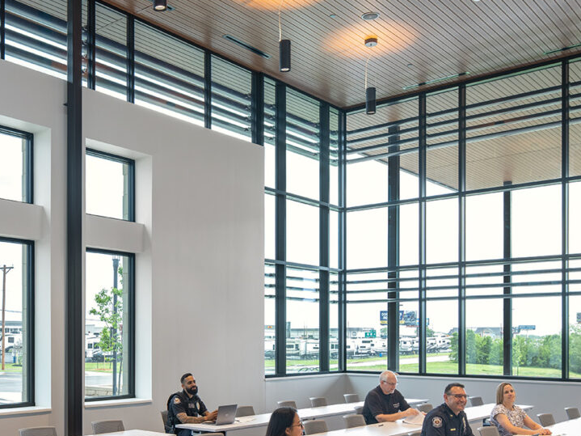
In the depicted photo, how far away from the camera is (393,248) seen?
14452mm

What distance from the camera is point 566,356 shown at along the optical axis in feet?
42.1

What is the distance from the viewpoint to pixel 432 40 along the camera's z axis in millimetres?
11829

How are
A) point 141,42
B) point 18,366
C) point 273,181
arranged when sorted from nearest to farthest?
point 18,366 < point 141,42 < point 273,181

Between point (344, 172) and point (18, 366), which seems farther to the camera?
point (344, 172)

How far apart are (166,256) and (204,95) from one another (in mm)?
2690

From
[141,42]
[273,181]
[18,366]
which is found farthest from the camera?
[273,181]

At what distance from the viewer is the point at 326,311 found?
47.8ft

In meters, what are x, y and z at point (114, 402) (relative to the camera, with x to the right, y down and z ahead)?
(-2.19, 2.30, 9.65)

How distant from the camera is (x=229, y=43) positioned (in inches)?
455

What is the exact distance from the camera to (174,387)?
10569mm

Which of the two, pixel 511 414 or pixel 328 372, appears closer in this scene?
pixel 511 414

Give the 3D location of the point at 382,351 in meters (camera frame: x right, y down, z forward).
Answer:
(1.56, 2.34, 14.35)

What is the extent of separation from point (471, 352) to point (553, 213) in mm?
2570

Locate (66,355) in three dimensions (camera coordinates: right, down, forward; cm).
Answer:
(-258, 159, 890)

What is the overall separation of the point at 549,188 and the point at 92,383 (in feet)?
25.3

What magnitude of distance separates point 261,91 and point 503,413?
655 centimetres

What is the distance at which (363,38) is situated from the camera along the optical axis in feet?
37.6

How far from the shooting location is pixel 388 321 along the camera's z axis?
47.2ft

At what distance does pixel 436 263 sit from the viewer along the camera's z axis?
45.9 ft

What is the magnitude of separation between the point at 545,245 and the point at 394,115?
3417mm

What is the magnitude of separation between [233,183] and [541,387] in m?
5.63

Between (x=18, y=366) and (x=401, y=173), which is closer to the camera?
(x=18, y=366)
